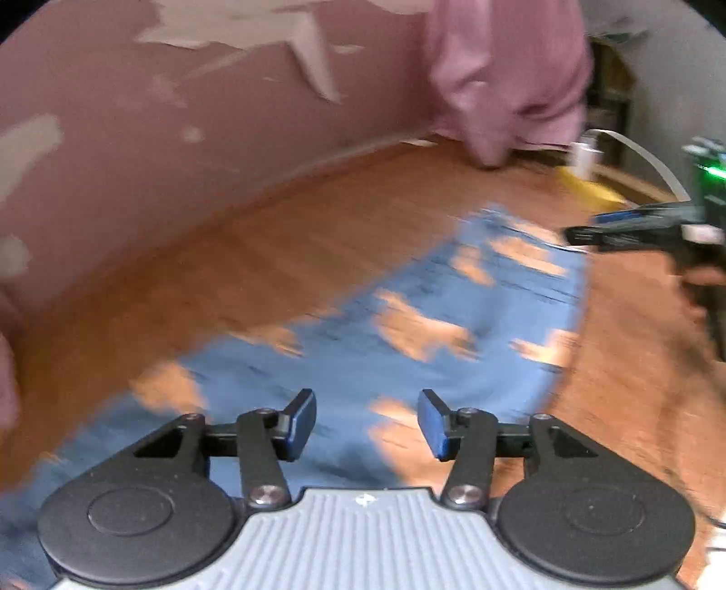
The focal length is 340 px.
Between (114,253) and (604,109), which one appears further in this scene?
(604,109)

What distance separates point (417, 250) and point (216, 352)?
0.751 feet

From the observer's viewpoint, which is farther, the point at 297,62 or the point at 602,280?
the point at 297,62

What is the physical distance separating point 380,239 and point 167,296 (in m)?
0.253

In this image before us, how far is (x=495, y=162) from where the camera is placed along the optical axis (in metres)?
0.540

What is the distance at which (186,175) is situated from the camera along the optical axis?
446 millimetres

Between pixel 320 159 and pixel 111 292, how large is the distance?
43.9cm

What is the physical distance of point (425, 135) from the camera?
0.714m

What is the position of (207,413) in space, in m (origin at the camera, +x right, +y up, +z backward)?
(-0.121, -0.076, -0.227)

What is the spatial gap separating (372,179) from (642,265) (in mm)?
429

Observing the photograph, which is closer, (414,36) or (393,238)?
(393,238)

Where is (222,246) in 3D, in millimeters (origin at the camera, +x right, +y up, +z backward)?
(-185, 83, -401)

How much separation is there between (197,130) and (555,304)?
535 mm

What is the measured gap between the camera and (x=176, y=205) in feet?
1.490

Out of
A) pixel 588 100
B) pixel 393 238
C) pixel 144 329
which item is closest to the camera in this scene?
pixel 144 329

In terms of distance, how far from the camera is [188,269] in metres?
0.370

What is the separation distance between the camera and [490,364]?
244 mm

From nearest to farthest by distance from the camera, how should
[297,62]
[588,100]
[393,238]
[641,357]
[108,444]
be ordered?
1. [108,444]
2. [641,357]
3. [393,238]
4. [297,62]
5. [588,100]

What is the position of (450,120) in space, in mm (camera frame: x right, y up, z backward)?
(158, 365, -565)

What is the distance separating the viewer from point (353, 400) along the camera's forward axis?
0.762 ft

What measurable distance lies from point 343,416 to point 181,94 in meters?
0.498

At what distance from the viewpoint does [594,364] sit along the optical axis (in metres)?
0.233

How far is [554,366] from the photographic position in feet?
0.773
